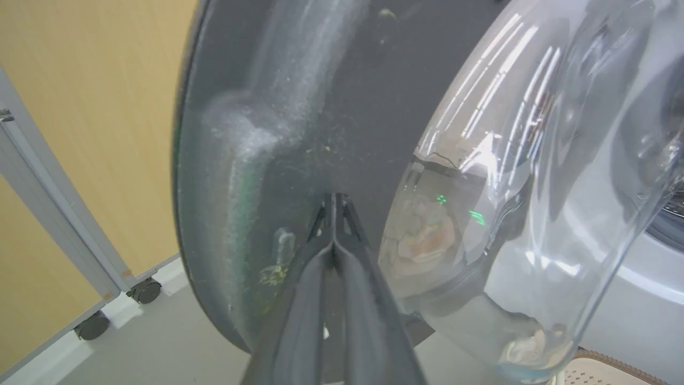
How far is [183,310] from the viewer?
66.0 centimetres

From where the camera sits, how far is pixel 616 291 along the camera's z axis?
16.29 inches

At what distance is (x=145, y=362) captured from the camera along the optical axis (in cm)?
55.8

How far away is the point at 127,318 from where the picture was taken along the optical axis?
629 millimetres

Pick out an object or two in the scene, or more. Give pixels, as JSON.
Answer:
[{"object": "yellow wall", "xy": [80, 107]}]

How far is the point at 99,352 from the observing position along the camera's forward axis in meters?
0.574

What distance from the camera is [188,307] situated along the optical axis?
2.189 feet

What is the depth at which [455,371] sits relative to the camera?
51.6cm
